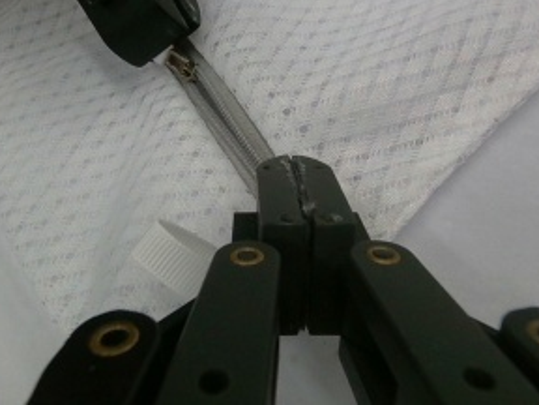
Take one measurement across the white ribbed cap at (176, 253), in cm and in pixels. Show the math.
Real size ~ 1.3 cm
Endpoints: (159, 280), (190, 233)
Size in pixels = sqrt((190 - 159)**2 + (280 - 233)**2) = 56 px
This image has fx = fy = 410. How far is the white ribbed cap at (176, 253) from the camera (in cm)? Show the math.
Depth = focal length * real size / size in pixels = 410 * 1.3 / 56 = 9.5 cm
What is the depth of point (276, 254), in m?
0.070
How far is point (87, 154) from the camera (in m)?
0.128
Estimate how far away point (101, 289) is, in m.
0.095
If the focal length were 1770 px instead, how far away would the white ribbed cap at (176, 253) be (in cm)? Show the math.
Depth = focal length * real size / size in pixels = 1770 * 1.3 / 56 = 41.1 cm
